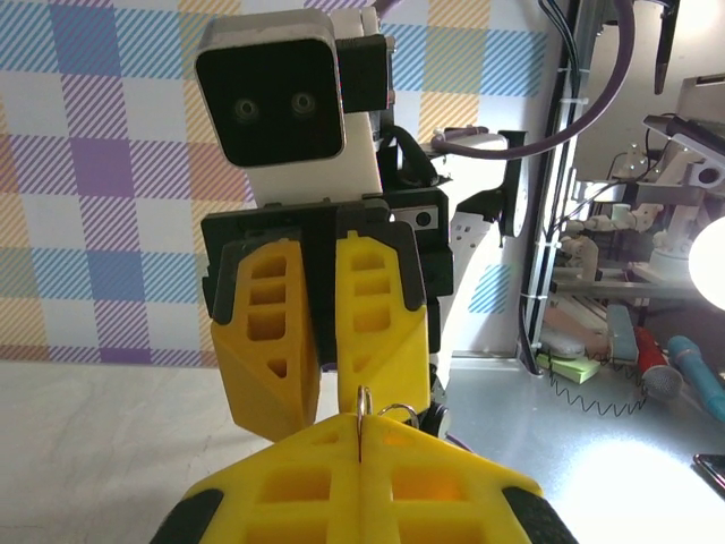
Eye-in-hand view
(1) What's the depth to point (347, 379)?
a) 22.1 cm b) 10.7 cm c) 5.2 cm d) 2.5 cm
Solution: b
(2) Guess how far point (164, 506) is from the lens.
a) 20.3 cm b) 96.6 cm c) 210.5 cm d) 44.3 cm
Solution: d
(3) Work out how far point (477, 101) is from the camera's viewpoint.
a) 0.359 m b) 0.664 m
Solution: b
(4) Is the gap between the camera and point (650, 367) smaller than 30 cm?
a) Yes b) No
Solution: b
